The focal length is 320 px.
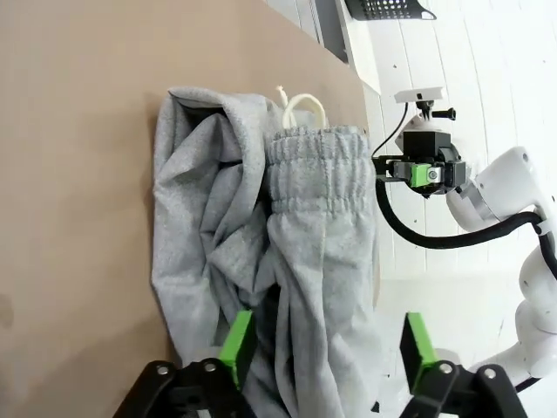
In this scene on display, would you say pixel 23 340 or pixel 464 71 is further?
pixel 464 71

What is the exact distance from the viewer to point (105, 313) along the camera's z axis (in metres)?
0.116

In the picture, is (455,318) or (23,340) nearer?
(23,340)

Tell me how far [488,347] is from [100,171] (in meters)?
2.334

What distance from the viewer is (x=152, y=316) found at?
0.140m

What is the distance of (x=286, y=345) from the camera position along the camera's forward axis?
12.6cm

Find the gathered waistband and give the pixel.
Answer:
[318, 169]

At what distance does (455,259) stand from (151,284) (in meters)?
1.874

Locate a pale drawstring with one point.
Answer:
(298,106)

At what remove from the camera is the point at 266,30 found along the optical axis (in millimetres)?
266

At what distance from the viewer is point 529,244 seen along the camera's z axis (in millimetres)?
1415

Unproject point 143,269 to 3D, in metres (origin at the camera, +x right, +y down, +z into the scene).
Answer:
(-0.064, 0.028, 0.138)

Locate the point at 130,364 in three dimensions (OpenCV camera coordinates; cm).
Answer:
(-6.9, 7.2, 12.4)

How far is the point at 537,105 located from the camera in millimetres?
1252

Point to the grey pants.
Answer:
(288, 252)

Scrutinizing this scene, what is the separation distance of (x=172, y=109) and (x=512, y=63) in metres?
1.866

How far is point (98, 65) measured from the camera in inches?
4.53

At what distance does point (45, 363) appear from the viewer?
8.6 centimetres

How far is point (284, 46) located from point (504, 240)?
1.786 metres

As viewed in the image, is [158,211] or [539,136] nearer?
[158,211]
